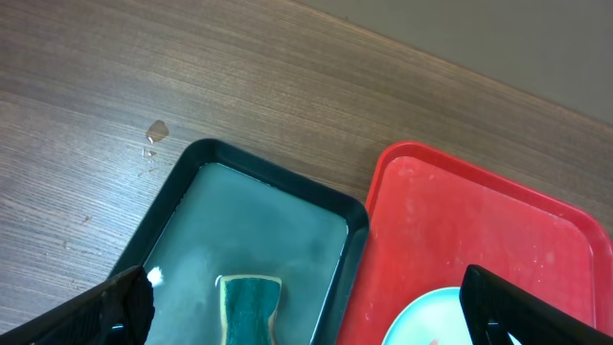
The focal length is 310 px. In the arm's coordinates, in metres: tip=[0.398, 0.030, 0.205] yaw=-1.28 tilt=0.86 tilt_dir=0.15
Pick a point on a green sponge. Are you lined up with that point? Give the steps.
Green sponge: at (250, 291)
Spot straight below the gripper: (267, 295)
Offset right in the picture ≈ -0.014 m
Offset up in the picture ≈ 0.002 m
Picture right, in the arm's axes = (cos(yaw), sin(yaw)) = (cos(-1.28), sin(-1.28)) = (0.287, -0.958)
Picture up, in the arm's axes = (-sin(yaw), cos(yaw)) = (0.958, 0.287)
Move = offset right * picture right + offset up * picture up = -0.014 * (0.287, -0.958) + 0.002 * (0.958, 0.287) = (-0.002, 0.014) m
New position = tip + move = (0.398, 0.030) + (-0.002, 0.014) = (0.396, 0.044) m
Length of the move = sqrt((-0.002)^2 + 0.014^2) = 0.014 m
Lined up (within 0.02 m)? 0.014 < 0.02, so yes
